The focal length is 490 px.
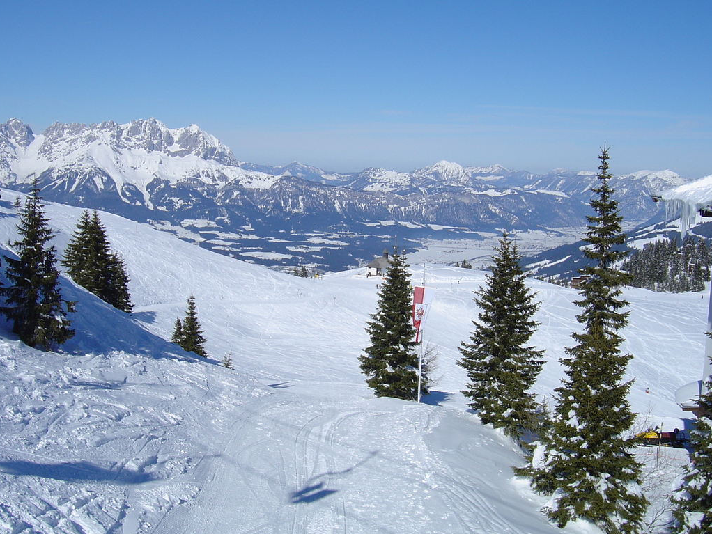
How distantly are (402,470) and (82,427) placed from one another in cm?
739

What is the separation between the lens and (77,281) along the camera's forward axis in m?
38.0

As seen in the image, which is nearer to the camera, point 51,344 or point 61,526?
point 61,526

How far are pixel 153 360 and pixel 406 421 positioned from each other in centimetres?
1035

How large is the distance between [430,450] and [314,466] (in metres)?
3.80

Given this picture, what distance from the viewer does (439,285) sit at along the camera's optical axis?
73659 millimetres

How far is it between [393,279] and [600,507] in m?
15.7

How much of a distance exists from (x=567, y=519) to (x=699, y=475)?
3239 mm

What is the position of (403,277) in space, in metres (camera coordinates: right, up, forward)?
(2.42, -0.53, 25.32)

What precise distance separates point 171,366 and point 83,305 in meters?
9.34

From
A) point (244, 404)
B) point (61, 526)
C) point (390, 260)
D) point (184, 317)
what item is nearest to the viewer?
point (61, 526)

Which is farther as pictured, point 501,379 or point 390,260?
point 390,260

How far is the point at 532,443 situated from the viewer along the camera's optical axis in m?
12.6

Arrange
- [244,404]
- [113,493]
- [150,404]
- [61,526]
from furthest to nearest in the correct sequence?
[244,404] → [150,404] → [113,493] → [61,526]

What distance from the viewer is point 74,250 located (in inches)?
1630

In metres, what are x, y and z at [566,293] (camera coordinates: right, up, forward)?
(29.92, -3.76, 71.59)

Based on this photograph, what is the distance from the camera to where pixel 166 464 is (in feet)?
34.2

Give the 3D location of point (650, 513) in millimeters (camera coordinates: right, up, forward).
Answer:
(7577, -6356, 13109)

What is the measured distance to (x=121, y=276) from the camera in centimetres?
3980

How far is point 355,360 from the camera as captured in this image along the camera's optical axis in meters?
40.0

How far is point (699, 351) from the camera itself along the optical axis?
53.4m

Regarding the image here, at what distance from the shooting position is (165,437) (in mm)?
11830
